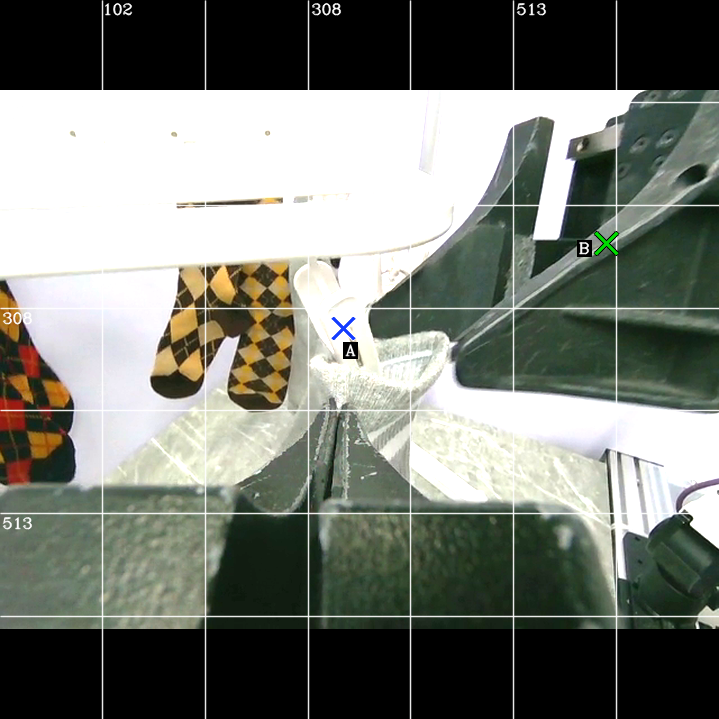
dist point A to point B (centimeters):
7.8
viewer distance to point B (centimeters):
11.7
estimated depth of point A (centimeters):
14.1
